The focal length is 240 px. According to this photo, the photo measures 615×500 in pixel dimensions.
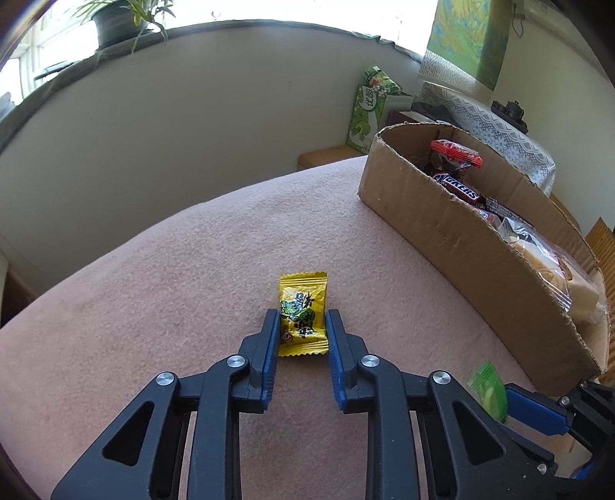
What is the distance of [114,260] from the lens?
5.40 inches

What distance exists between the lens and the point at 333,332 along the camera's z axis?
3.92 inches

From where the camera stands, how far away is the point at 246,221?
0.166 meters

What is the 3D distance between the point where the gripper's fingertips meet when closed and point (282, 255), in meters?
0.042

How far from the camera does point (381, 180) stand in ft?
0.505

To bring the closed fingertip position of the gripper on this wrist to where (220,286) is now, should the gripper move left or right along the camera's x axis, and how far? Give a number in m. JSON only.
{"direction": "left", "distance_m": 0.048}

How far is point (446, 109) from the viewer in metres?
0.759

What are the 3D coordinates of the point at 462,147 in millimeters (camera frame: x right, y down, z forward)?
(154, -105, 173)

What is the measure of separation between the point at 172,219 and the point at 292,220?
0.097 metres

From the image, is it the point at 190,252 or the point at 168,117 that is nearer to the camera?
the point at 190,252

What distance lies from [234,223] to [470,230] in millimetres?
153

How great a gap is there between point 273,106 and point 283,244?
1.773ft

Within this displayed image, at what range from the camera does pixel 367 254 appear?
157 millimetres

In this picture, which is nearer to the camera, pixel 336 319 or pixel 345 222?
pixel 336 319

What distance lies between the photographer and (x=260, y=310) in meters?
0.126

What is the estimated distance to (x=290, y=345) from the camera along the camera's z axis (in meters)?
0.110

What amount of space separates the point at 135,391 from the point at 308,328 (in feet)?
0.341

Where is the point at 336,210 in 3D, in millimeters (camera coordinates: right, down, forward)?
(26, -36, 181)

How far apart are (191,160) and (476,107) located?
42.10 inches

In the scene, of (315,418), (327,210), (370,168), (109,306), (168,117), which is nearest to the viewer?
(315,418)

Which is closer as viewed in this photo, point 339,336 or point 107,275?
point 339,336

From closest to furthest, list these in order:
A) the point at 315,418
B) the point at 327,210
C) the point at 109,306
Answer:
the point at 315,418 → the point at 109,306 → the point at 327,210

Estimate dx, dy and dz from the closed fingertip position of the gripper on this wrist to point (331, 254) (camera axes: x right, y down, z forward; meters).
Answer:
(0.019, -0.036, 0.024)

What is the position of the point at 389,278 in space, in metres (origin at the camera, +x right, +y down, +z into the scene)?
(0.056, 0.015, 0.146)

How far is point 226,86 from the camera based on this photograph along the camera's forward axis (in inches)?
16.26

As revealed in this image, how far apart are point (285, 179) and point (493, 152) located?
234 millimetres

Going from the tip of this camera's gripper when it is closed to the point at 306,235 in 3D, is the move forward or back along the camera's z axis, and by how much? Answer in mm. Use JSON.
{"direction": "forward", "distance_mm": 32}
